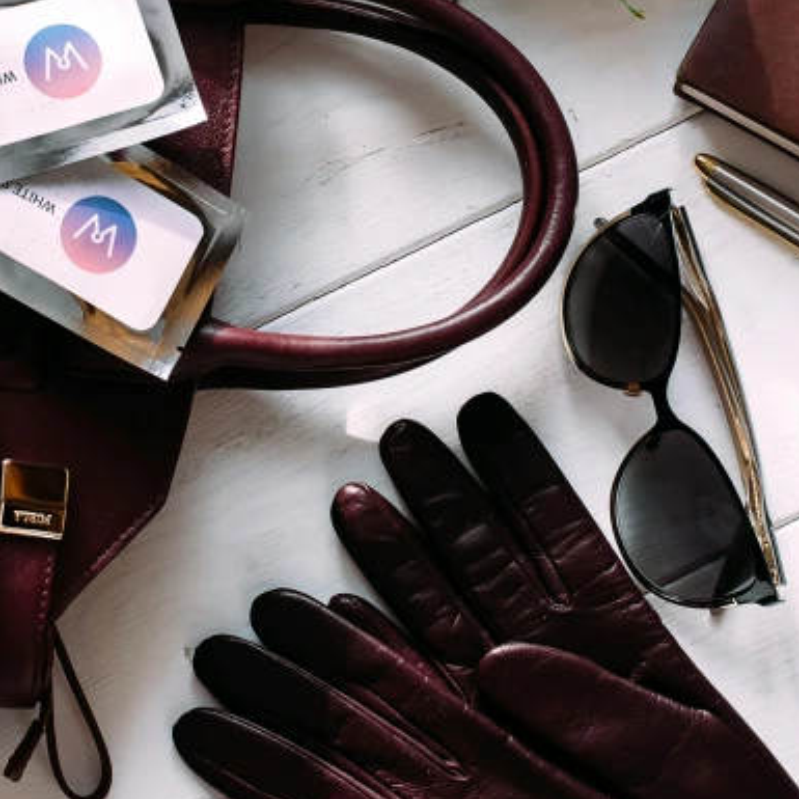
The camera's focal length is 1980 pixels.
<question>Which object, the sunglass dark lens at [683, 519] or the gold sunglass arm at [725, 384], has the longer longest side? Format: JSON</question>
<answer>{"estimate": "gold sunglass arm"}</answer>
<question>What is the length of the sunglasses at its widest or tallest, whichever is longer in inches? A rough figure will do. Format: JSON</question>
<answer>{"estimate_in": 5}</answer>
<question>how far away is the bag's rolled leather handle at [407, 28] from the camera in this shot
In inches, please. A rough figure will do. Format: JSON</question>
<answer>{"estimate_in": 25}</answer>
